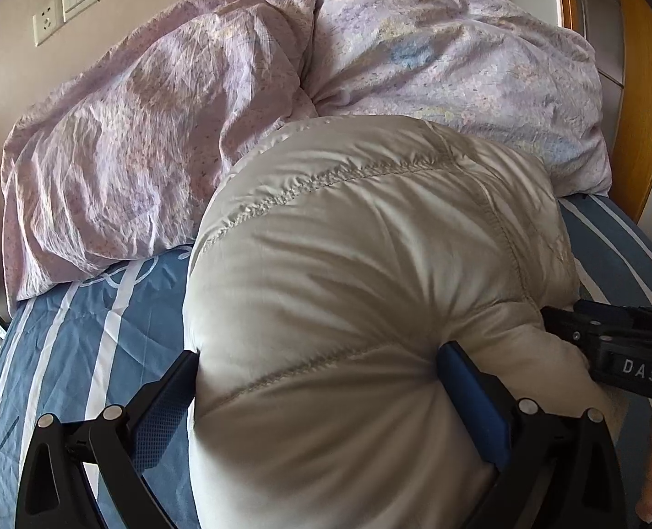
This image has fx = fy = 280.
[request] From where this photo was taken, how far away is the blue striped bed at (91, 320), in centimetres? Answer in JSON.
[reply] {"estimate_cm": 24.6}
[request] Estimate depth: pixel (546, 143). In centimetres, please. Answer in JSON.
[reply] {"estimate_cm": 26.9}
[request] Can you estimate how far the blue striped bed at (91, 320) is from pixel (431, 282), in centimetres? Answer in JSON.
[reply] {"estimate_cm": 35.7}
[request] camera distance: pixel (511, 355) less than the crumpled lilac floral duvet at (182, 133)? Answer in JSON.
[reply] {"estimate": true}
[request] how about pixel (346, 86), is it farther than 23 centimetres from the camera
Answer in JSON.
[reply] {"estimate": true}
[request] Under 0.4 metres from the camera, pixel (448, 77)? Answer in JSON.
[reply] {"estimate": true}
